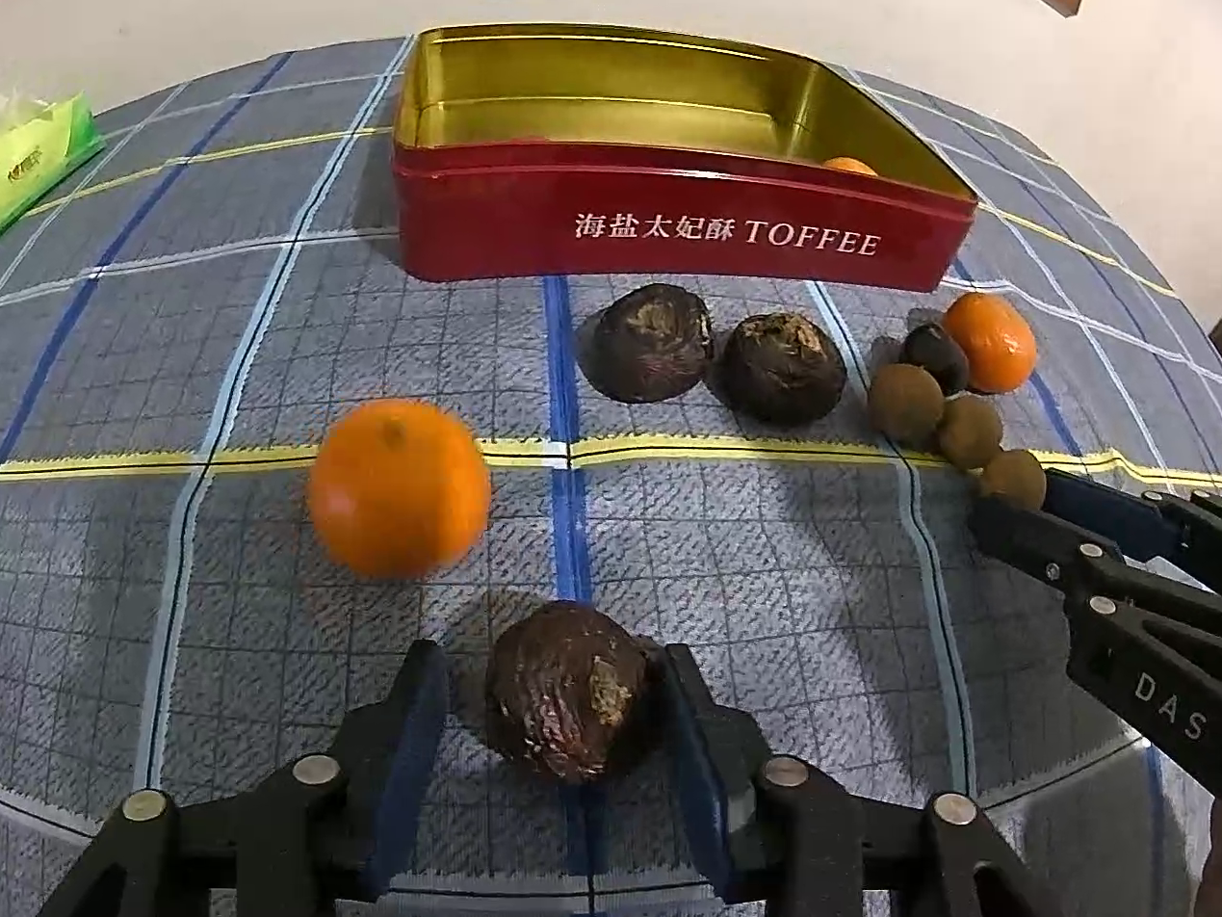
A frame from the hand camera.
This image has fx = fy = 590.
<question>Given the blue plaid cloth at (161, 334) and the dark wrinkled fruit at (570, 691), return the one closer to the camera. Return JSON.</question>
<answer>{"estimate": "dark wrinkled fruit"}</answer>
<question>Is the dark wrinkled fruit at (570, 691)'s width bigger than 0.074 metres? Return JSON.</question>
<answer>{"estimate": false}</answer>
